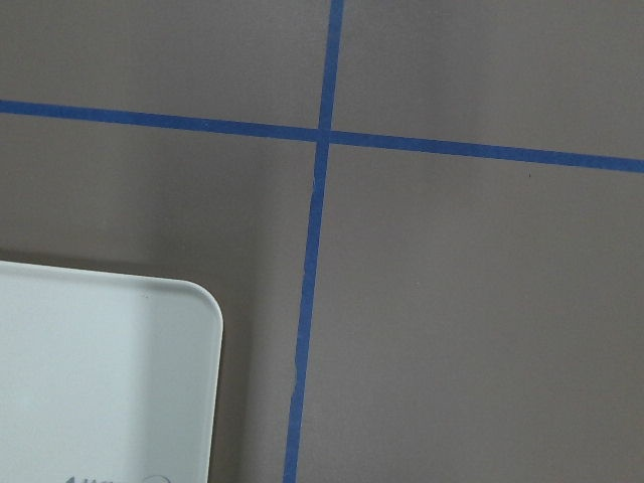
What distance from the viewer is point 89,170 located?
1.211 ft

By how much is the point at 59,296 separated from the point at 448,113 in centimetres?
34.0

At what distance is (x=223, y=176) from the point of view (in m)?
0.369

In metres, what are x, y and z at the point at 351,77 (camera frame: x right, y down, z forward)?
(0.023, -0.128, 0.367)

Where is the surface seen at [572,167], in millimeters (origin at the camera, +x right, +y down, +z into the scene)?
(198, -57, 368)

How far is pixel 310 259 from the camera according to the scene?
37.0 centimetres

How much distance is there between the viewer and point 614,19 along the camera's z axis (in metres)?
0.366

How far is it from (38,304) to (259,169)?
0.205 meters

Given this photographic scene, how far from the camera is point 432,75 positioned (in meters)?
0.367

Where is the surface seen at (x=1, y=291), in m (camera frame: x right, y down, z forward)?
(-0.255, 0.041, 0.367)

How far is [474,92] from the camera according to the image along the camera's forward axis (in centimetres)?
36.7

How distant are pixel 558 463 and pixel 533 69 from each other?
316 mm

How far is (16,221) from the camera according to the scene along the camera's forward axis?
1.213 feet

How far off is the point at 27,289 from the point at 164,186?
13.6 centimetres

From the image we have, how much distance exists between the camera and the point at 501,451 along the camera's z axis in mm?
373

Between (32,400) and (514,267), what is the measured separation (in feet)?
1.306

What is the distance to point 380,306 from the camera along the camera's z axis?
371 millimetres

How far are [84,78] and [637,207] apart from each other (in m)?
0.452
